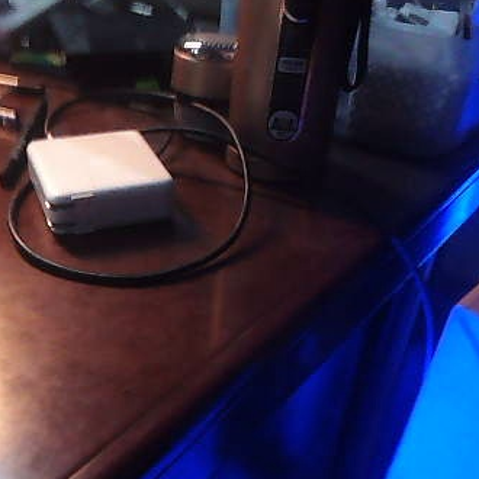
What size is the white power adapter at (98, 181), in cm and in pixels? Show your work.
Physical size ≈ 8.2 cm
Edges: (35, 189), (168, 173)
Size in the image = √((168 - 35)² + (189 - 173)²) = 134 px
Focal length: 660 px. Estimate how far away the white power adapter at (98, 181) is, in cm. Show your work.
Distance from the camera = focal length × physical size / size in the image = 660 × 8.2 / 134 = 40.4 cm
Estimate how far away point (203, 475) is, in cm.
31.5
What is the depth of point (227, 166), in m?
0.49
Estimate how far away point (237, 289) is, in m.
0.36
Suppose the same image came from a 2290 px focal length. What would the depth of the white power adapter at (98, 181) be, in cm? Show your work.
Distance from the camera = focal length × physical size / size in the image = 2290 × 8.2 / 134 = 140.1 cm
